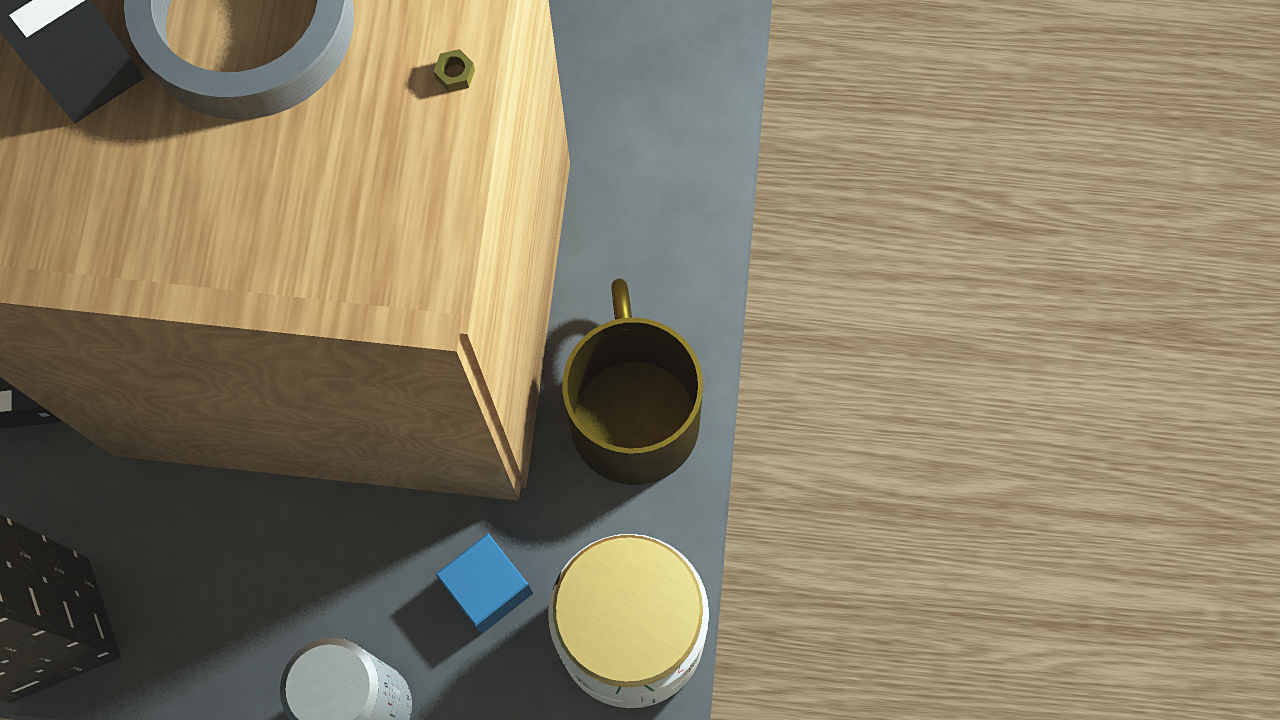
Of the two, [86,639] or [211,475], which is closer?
[86,639]

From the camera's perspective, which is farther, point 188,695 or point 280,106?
point 188,695

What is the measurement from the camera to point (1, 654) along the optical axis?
908 mm

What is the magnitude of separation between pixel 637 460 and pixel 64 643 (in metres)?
0.34

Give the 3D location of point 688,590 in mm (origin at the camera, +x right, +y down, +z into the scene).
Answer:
(27, 127, 915)

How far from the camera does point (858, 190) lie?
192.8 cm

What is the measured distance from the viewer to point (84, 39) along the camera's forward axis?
71.8 cm

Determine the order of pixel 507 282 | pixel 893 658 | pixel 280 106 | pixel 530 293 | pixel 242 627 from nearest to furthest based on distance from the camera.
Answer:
pixel 280 106, pixel 507 282, pixel 530 293, pixel 242 627, pixel 893 658

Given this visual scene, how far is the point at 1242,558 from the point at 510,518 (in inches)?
41.69

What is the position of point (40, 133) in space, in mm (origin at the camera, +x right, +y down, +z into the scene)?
(-275, -104, 764)

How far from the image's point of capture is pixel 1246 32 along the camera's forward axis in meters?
1.98

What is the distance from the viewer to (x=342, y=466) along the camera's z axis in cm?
101.2

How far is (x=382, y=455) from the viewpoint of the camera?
3.171 ft

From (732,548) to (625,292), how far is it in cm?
84.8

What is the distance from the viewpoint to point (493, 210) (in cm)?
77.5

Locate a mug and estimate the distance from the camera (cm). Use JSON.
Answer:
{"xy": [633, 396], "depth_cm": 106.7}

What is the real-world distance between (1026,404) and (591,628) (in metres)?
1.05

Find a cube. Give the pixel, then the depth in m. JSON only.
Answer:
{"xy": [484, 583], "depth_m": 0.998}

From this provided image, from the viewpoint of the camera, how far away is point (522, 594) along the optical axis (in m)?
1.01
